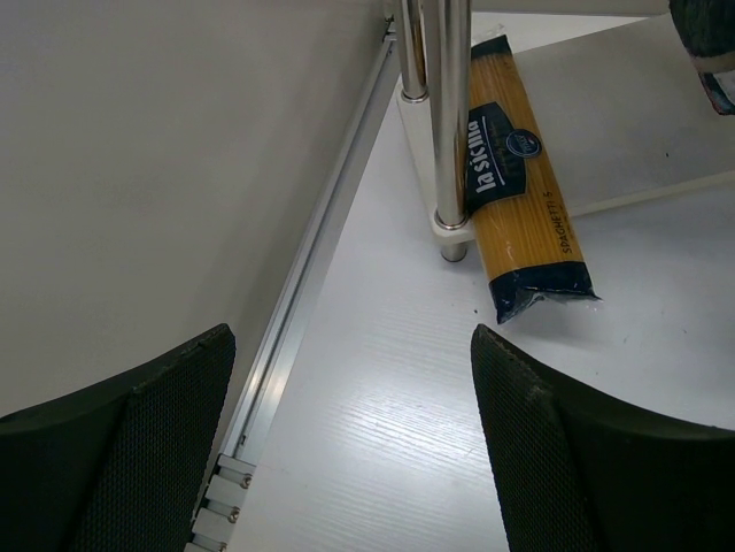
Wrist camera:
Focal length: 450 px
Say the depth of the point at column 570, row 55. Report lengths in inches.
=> 17.8 in
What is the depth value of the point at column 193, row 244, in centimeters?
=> 38.1 cm
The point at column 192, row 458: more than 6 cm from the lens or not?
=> Yep
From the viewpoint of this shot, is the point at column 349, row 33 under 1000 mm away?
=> Yep
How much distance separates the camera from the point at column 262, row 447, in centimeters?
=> 41.4 cm
